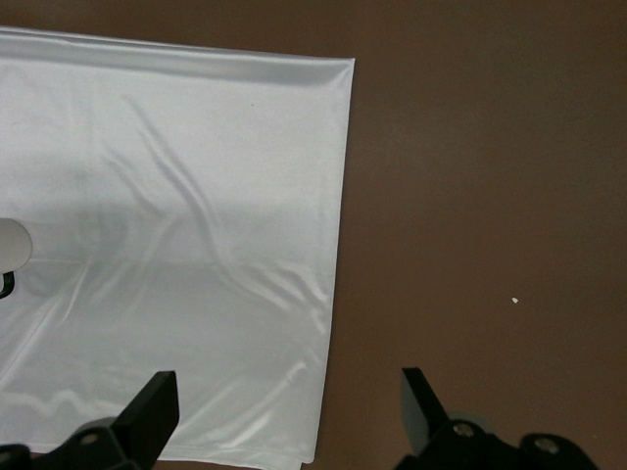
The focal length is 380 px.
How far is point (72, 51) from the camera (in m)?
0.566
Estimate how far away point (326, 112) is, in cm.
57.9
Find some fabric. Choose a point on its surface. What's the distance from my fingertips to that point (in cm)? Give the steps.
Where the fingertips would meet: at (290, 374), depth ≈ 16.4 cm
Fabric: at (170, 175), depth ≈ 59.7 cm
Forward = object depth − fingertip depth = 59.7 − 16.4 = 43.3 cm
Right of the fingertips ≈ -21.8 cm
Down from the fingertips ≈ -15.6 cm
Distance = √(forward² + right² + down²) = √(43.3² + (-21.8)² + (-15.6)²) = 50.9 cm
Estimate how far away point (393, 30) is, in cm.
56.1
